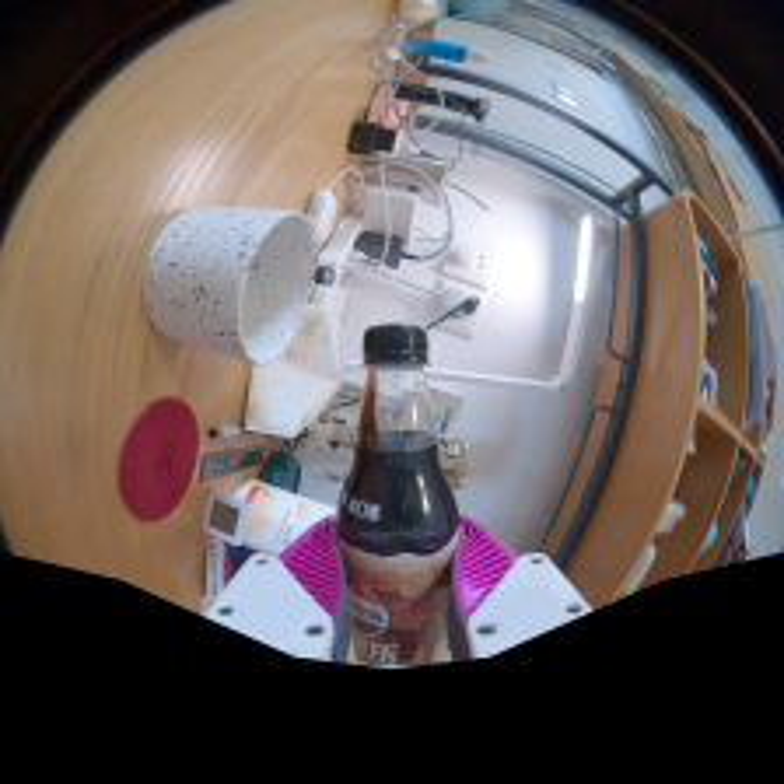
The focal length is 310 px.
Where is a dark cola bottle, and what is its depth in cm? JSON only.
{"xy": [397, 523], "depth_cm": 9.7}
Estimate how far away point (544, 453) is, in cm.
52.9
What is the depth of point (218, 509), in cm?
23.1
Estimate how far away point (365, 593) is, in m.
0.10
